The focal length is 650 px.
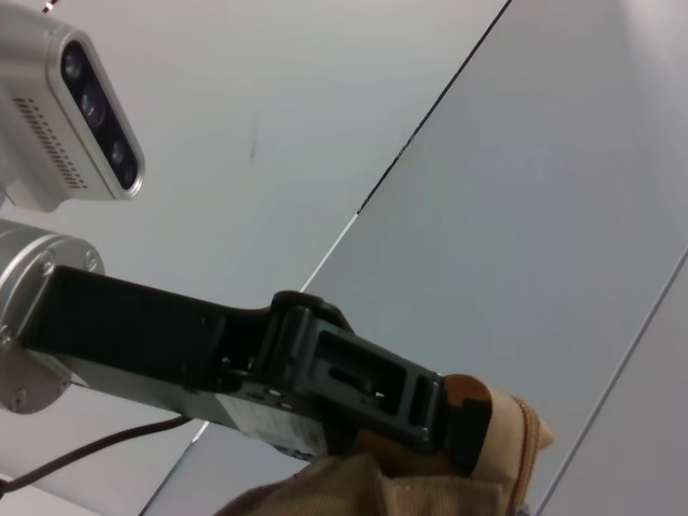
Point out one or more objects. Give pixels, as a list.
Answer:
- tan cloth (430, 483)

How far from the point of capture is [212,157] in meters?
0.654

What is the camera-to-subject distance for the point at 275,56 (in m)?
0.683

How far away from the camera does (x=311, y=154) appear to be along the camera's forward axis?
704 millimetres
